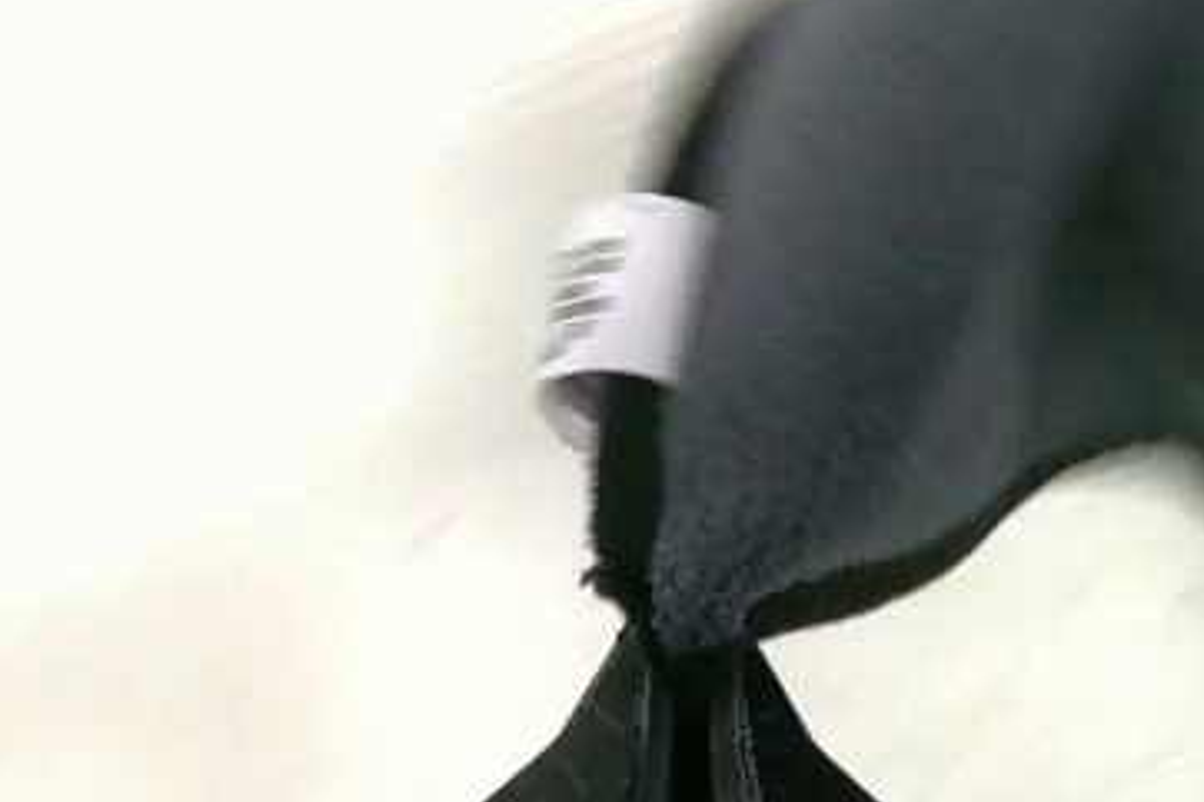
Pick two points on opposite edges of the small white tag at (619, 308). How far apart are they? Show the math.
Physical size ≈ 3.0 cm
Edges: (587, 446), (647, 194)
Size in pixels = √((647 - 587)² + (446 - 194)²) = 259 px
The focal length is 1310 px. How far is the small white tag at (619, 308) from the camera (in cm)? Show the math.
Depth = focal length · physical size / size in pixels = 1310 · 3.0 / 259 = 15.2 cm
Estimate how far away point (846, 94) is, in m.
0.18
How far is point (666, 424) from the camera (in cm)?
14.4
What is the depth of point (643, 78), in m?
0.21
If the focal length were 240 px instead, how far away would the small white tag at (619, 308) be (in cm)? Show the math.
Depth = focal length · physical size / size in pixels = 240 · 3.0 / 259 = 2.8 cm
